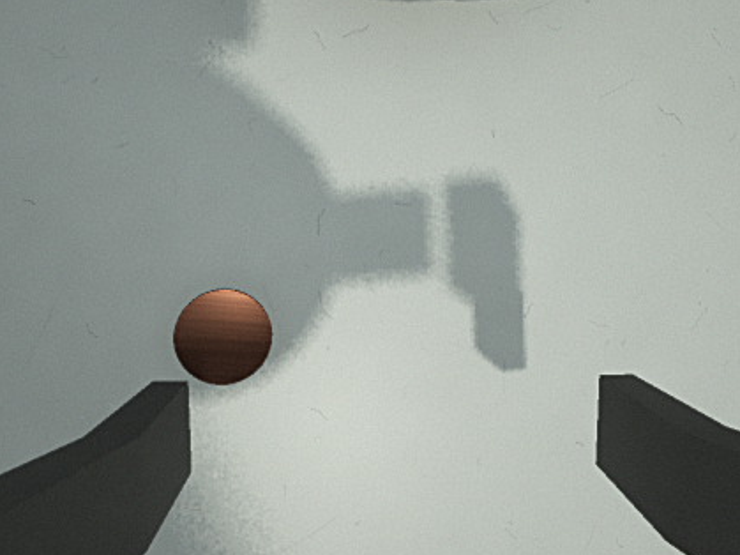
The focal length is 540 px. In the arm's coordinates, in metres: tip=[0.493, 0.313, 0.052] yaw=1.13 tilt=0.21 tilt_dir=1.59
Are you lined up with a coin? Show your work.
Coin: pixel (223, 336)
Where the gripper would land: (366, 388)
Offset right in the picture: about -0.039 m
Offset up in the picture: about 0.016 m
Picture right, in the arm's axes = (cos(yaw), sin(yaw)) = (cos(1.13), sin(1.13)) = (0.427, 0.904)
Picture up, in the arm's axes = (-sin(yaw), cos(yaw)) = (-0.904, 0.427)
Move = offset right * picture right + offset up * picture up = -0.039 * (0.427, 0.904) + 0.016 * (-0.904, 0.427) = (-0.031, -0.028) m
Goal = tip + move = (0.493, 0.313) + (-0.031, -0.028) = (0.462, 0.285) m
Distance to move = sqrt((-0.031)^2 + (-0.028)^2) = 0.042 m
Lined up (within 0.02 m)? 0.042 >= 0.02, so no
